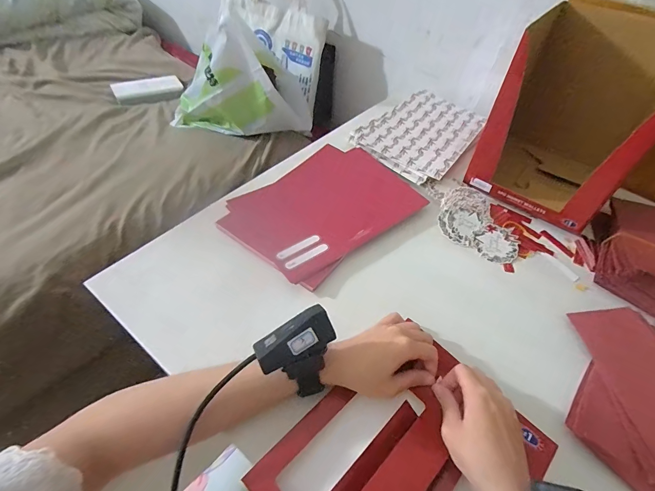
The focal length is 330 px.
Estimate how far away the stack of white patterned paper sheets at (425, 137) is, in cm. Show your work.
Endpoints: (359, 126), (441, 179)
Physical size ≈ 19.3 cm
Size in pixels = √((441 - 359)² + (179 - 126)²) = 98 px
Depth = focal length · physical size / size in pixels = 330 · 19.3 / 98 = 65.0 cm
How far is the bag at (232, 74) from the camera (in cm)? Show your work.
Endpoints: (170, 123), (311, 123)
Physical size ≈ 32.7 cm
Size in pixels = 311 - 170 = 141 px
Depth = focal length · physical size / size in pixels = 330 · 32.7 / 141 = 76.5 cm
